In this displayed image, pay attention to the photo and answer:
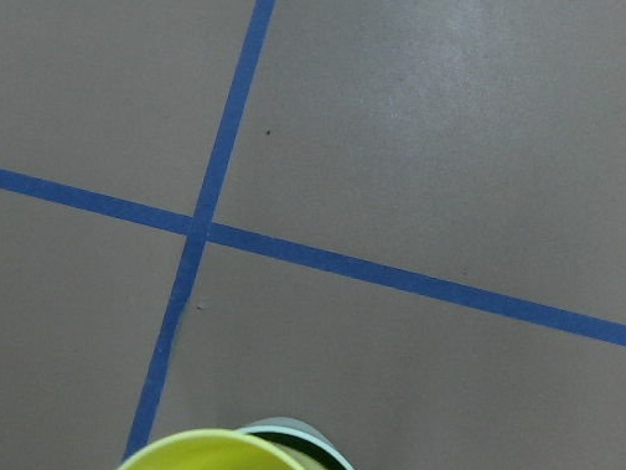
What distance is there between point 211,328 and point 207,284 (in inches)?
0.86

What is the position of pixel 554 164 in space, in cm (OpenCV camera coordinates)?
(12.3, -3.6, 29.5)

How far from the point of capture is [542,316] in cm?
28.4

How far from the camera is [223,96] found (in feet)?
0.990

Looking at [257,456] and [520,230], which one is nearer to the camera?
[257,456]

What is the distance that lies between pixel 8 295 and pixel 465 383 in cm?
23.4

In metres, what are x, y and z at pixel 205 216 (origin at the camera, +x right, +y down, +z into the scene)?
(-0.055, -0.009, 0.292)

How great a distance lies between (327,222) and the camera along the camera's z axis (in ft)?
0.956

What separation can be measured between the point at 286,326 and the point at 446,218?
9.7 cm

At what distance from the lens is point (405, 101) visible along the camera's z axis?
300mm

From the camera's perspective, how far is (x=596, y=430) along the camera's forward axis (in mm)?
276

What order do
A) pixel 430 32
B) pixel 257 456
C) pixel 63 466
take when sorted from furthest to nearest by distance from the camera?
pixel 430 32 > pixel 63 466 > pixel 257 456

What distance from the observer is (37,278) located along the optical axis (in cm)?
28.8

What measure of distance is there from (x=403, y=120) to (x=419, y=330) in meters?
0.108

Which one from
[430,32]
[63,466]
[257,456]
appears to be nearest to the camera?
[257,456]

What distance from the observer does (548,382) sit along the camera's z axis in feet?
0.915

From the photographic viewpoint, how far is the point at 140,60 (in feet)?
1.001

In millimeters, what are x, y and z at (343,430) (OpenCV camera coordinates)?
(15, 95, 276)

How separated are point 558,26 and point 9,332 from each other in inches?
12.76

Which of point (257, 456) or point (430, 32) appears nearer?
point (257, 456)

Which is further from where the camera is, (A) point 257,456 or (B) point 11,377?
(B) point 11,377

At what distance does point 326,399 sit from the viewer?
0.913 ft

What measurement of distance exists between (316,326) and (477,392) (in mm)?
85
